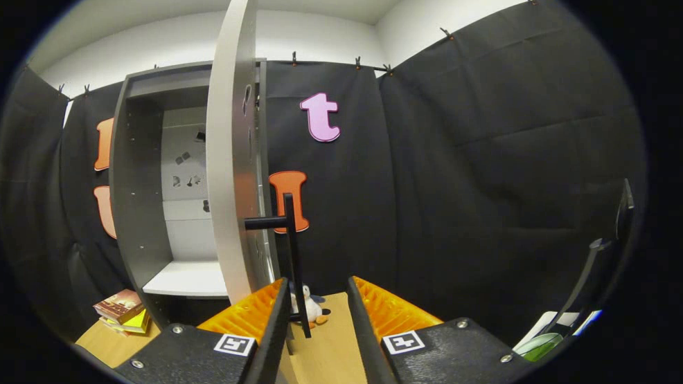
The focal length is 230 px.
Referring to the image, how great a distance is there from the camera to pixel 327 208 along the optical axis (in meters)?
1.131

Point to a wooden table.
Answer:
(328, 357)

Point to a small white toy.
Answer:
[310, 307]

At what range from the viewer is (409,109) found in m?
1.145

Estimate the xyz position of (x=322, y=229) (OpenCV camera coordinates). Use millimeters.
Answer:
(-93, 215, 1118)

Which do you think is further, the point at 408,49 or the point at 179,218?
the point at 408,49

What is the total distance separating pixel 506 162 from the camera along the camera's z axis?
68.7 cm

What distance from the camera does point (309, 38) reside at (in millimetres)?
1307

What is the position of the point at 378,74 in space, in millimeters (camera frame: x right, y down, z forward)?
(265, -892, 1310)

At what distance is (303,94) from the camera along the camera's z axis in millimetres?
1099

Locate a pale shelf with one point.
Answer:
(186, 280)

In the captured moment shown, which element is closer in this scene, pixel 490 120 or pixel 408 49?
pixel 490 120

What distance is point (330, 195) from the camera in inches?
44.76

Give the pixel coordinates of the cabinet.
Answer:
(137, 177)

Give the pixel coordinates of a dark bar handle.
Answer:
[294,259]

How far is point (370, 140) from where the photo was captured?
1.224 m

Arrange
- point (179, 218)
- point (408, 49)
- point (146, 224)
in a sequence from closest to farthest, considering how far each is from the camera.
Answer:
point (146, 224), point (179, 218), point (408, 49)

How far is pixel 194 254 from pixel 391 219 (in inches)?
39.68

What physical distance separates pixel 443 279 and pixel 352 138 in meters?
0.966

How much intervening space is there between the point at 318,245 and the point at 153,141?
90.2 centimetres

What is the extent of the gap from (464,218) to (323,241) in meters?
0.688

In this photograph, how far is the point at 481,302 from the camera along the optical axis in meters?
0.750
